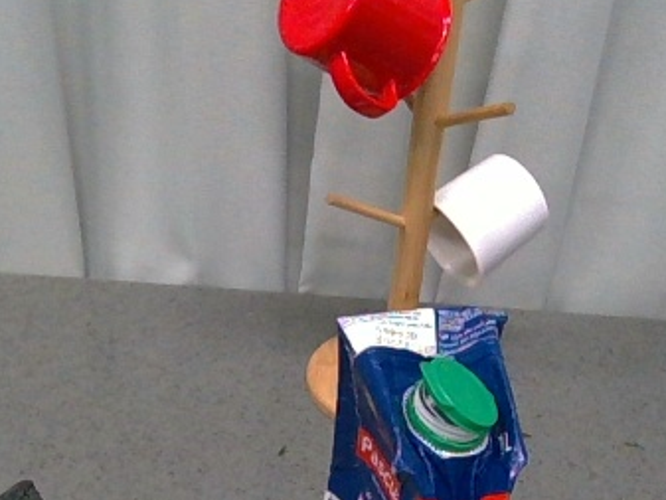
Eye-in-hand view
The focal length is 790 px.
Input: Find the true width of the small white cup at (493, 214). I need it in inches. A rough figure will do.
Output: Around 3 in, I'd say.
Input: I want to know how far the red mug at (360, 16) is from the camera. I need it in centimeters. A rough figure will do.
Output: The camera is 40 cm from the red mug at (360, 16).
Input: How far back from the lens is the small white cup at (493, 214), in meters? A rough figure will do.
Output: Around 0.52 m.
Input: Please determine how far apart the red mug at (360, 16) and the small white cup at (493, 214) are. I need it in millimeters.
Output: Around 172 mm, point to point.
